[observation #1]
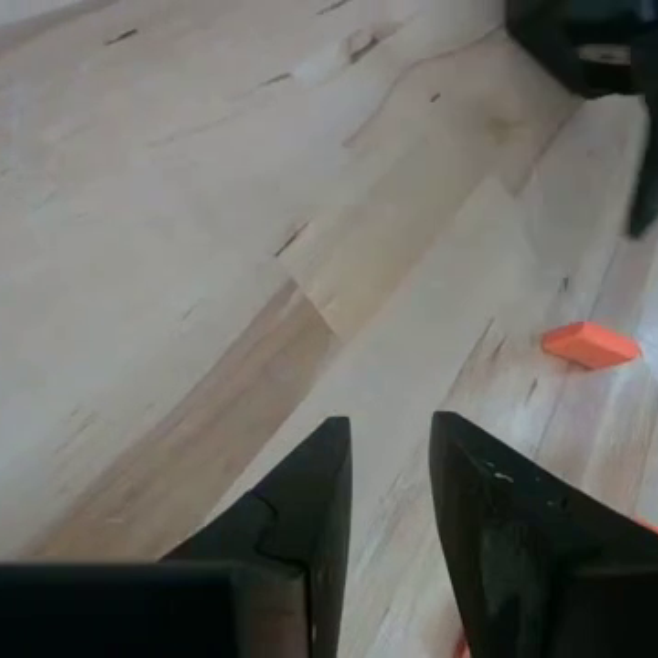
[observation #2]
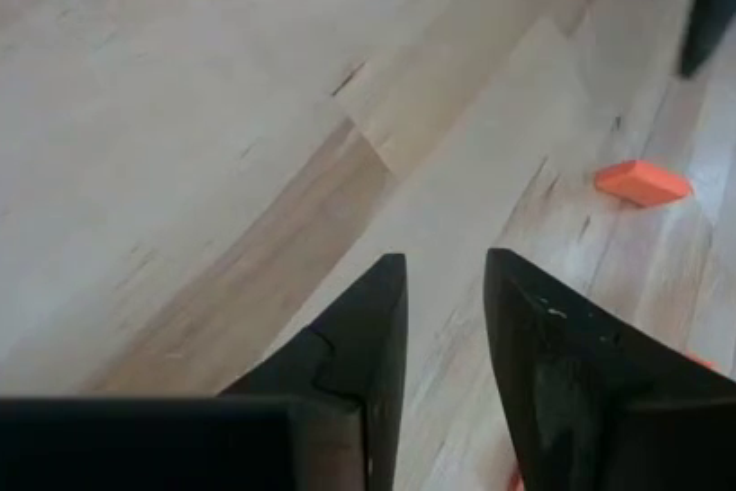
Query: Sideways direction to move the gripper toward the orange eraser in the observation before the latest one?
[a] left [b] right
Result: [b] right
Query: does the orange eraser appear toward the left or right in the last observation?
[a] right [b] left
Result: [a] right
